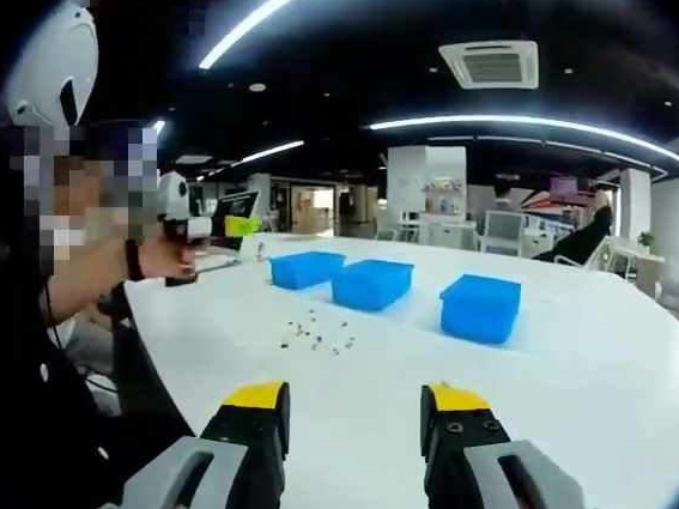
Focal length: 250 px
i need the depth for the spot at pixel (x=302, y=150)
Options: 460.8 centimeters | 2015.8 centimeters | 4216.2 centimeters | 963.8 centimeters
460.8 centimeters
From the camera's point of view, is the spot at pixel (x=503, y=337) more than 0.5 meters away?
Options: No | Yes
No
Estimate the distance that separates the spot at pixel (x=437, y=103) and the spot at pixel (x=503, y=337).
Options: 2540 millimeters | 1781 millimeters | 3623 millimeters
3623 millimeters
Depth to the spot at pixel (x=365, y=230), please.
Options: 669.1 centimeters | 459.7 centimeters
459.7 centimeters
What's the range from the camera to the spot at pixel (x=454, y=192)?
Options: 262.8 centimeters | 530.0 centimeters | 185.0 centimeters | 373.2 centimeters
373.2 centimeters
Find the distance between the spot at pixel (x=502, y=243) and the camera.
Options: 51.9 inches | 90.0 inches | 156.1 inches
90.0 inches
